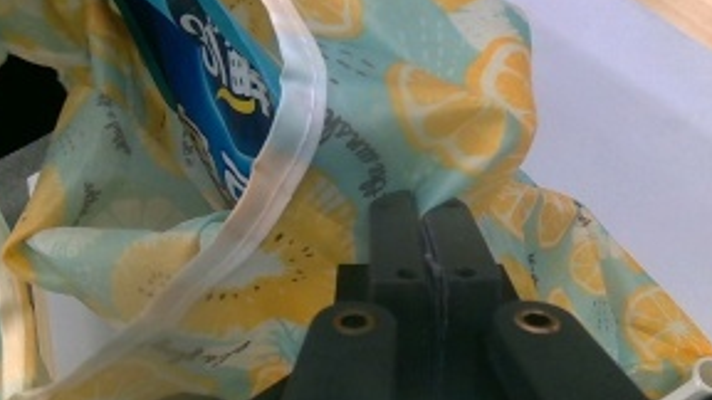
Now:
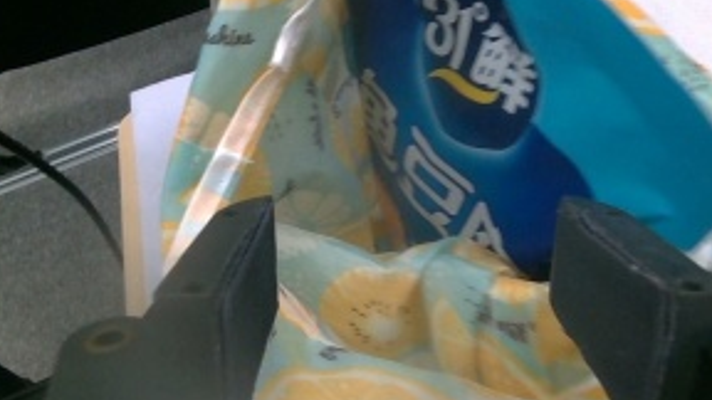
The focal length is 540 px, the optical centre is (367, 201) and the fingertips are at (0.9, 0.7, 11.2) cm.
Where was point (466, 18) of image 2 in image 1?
[210, 34]
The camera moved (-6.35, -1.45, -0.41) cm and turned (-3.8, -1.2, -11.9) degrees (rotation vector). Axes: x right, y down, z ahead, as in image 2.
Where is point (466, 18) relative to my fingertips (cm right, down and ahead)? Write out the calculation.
Match in image 1: (210, 34)
Lens distortion: small
With the camera's turn undone = (210, 34) rotated by (3.8, 1.2, 11.9) degrees = (261, -33)
Shift in x = 261 − 466 = -205 px
Pixels from centre = 261 − 367 = -106 px
Depth = (focal length × move right − pixels from centre × move ahead) / shift = (540 × (-6.35) − (-106) × (-0.41)) / (-205) = (-3429 − 43.46) / (-205) = -3472.46 / (-205) = 16.9 cm
Right of the camera = (x − centre x) × depth / focal length = (466 − 367) × 16.9 / 540 = 3.1 cm
Down from the camera = (y − centre y) × depth / focal length = (18 − 201) × 16.9 / 540 = -5.7 cm
From the fingertips = (right, down, depth) − fingertips = (3.1, -5.7, 16.9) − (0.9, 0.7, 11.2) = (2.2, -6.4, 5.7) cm
Between the fingers? no
